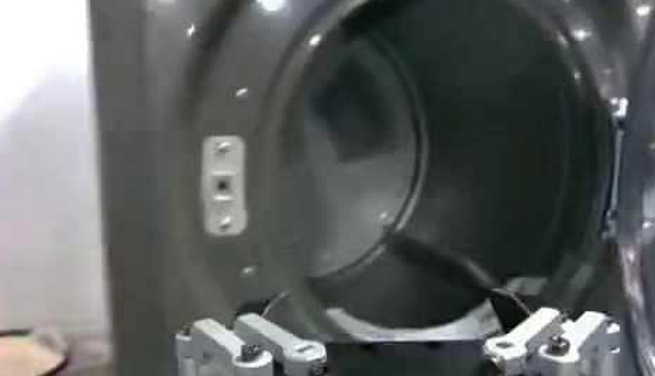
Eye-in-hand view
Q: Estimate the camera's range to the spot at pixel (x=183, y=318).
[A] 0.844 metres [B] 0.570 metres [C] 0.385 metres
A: C
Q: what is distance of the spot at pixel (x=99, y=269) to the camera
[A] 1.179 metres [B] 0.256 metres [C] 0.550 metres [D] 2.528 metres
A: A
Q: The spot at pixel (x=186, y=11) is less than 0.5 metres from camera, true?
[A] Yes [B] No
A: A
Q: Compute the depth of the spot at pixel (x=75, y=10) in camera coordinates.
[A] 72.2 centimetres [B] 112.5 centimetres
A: B
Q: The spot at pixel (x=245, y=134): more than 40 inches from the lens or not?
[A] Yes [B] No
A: B
